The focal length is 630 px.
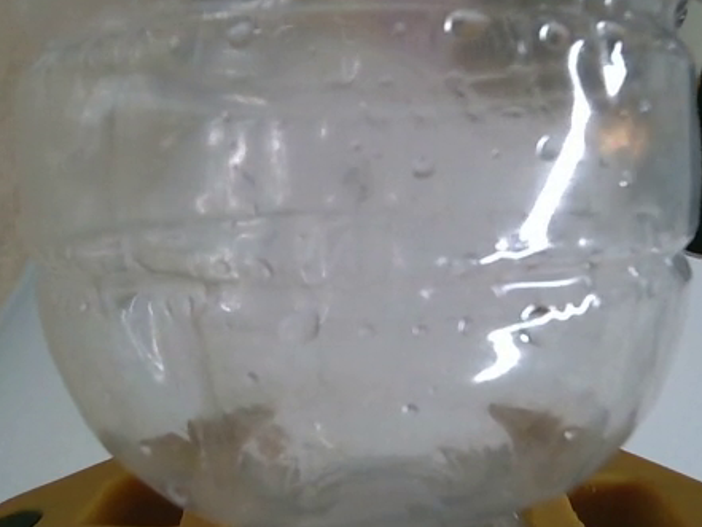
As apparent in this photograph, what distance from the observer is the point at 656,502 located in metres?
0.066

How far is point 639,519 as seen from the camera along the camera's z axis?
6.3cm

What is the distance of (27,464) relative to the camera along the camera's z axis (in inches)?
27.10

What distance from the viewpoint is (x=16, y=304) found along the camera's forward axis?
71.4 cm
